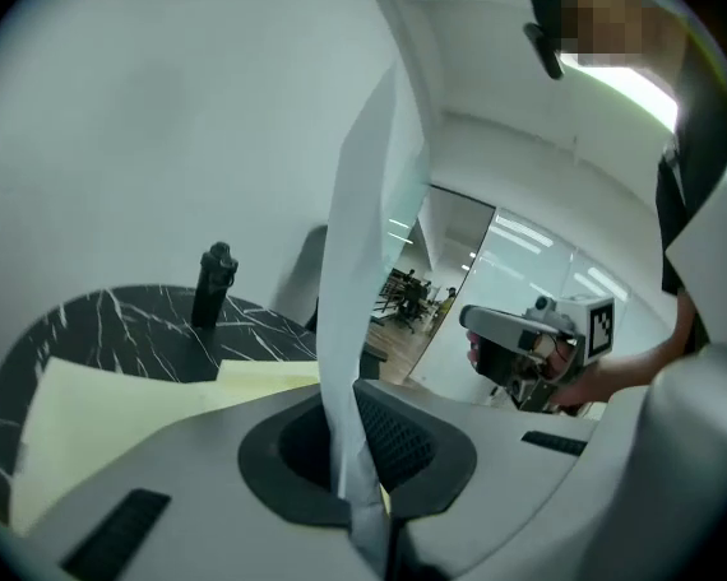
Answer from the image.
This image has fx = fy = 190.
1. Does the photo show a dark bottle? Format: JSON
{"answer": true}
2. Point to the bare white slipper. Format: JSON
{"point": null}
3. What distance separates the surface at x=315, y=252 from the camera? Answer in inches. Format: JSON
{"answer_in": 48.1}
4. Which has the lower depth value, the surface at x=490, y=317 or the surface at x=189, y=173? Format: JSON
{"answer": "surface at x=490, y=317"}
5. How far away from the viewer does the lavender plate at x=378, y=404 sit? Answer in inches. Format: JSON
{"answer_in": null}
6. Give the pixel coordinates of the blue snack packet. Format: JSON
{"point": null}
